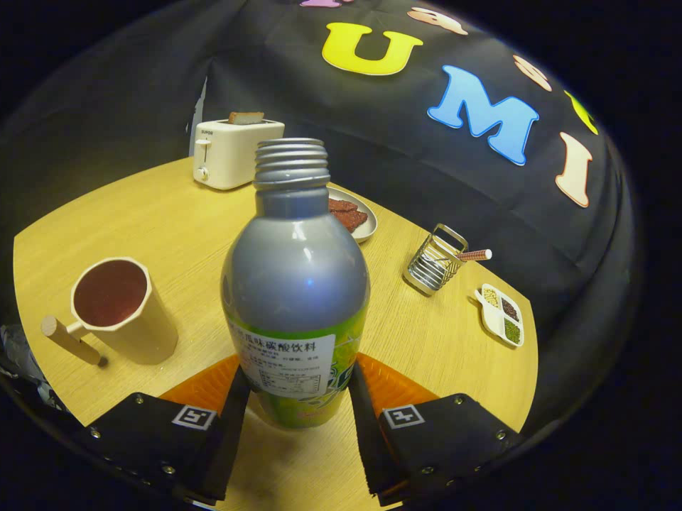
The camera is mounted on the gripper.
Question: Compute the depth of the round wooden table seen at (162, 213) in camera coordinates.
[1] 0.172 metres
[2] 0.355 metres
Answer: [2] 0.355 metres

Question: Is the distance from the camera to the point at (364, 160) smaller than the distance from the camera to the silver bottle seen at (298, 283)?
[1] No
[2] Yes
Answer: [1] No

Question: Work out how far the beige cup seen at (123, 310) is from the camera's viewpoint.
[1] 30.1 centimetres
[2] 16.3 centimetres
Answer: [2] 16.3 centimetres

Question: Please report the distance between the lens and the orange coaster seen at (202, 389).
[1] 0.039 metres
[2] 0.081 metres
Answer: [2] 0.081 metres

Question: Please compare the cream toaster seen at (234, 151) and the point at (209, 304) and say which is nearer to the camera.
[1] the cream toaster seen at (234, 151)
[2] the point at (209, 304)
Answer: [2] the point at (209, 304)

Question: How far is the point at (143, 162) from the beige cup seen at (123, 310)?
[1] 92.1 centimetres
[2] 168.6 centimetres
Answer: [1] 92.1 centimetres

